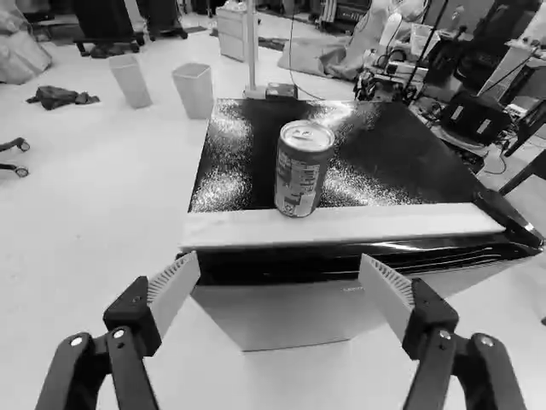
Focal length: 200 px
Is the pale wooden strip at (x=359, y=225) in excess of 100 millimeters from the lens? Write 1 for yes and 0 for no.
1
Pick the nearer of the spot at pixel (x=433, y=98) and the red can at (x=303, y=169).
red can at (x=303, y=169)
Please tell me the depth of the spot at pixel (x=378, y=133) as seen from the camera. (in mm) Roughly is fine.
419
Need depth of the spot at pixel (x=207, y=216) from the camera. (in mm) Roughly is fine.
272
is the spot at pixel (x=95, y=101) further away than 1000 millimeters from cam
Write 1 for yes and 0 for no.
1
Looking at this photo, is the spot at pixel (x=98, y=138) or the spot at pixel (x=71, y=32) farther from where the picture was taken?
spot at pixel (x=71, y=32)
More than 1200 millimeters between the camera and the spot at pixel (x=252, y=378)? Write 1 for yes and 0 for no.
0
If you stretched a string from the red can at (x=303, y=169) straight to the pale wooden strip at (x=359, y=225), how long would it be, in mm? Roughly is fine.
116
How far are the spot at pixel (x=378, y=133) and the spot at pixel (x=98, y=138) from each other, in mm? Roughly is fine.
2192
